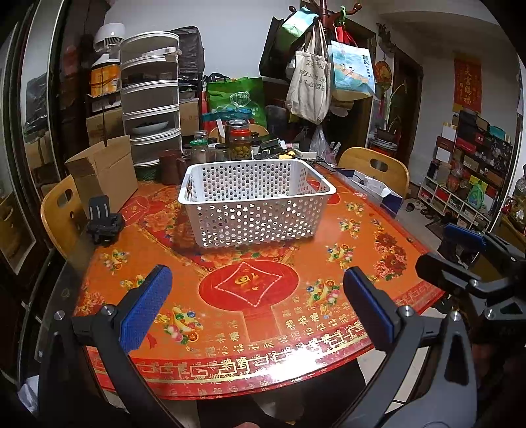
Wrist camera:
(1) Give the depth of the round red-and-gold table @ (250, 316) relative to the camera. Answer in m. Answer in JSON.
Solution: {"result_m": 0.289}
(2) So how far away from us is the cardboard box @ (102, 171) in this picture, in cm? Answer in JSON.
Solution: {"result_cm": 42.1}
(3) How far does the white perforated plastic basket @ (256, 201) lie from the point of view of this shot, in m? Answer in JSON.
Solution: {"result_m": 0.350}
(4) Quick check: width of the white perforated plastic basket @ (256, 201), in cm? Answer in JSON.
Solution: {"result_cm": 28.3}
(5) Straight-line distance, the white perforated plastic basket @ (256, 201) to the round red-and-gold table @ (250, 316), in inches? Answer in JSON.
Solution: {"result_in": 7.7}
